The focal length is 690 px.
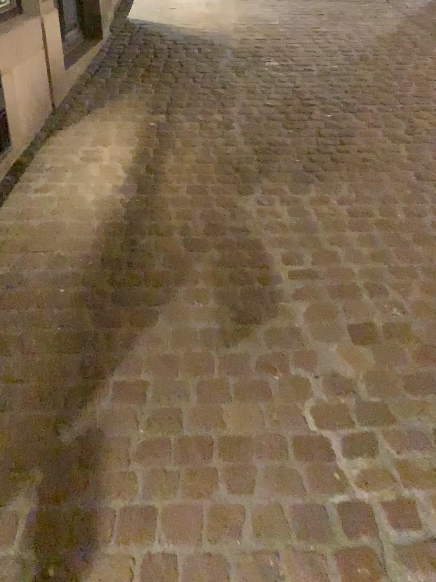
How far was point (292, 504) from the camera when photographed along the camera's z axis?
1.54 metres

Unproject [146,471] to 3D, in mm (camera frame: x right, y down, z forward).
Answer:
(-162, 408, 1611)

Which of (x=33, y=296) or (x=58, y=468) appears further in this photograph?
(x=33, y=296)

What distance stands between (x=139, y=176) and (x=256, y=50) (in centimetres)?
207

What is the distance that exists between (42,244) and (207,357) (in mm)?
862

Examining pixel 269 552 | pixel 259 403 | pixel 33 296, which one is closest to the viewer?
pixel 269 552

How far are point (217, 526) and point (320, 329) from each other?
74 centimetres

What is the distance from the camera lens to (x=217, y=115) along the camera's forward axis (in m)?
3.53

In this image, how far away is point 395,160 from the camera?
10.1ft

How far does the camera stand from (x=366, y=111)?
359 centimetres

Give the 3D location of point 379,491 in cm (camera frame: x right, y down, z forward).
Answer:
(36, 45, 157)

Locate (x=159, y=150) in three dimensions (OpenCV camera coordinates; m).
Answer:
(-0.27, -0.65, 3.15)

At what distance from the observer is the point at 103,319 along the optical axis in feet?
6.88

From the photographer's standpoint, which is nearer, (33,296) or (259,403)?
(259,403)

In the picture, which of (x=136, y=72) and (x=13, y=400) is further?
(x=136, y=72)

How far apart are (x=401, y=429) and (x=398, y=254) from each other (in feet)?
2.76

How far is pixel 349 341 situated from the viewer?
200 centimetres

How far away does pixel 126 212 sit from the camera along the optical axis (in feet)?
8.71

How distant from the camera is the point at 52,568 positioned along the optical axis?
4.64ft

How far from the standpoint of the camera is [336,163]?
3.04m

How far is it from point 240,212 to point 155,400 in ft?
3.49

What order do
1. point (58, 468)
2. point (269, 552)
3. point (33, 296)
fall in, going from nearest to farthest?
point (269, 552), point (58, 468), point (33, 296)

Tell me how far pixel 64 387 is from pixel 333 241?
1.12 metres
